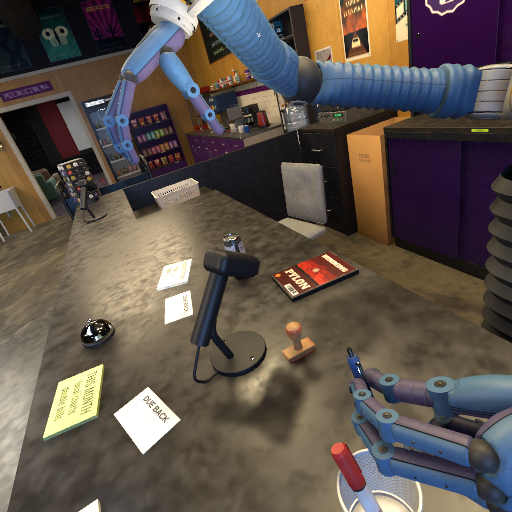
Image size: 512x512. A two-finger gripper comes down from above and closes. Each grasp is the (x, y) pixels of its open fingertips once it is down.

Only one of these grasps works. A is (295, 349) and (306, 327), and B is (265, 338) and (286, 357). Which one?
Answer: A

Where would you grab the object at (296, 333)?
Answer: [[285, 341], [303, 331]]

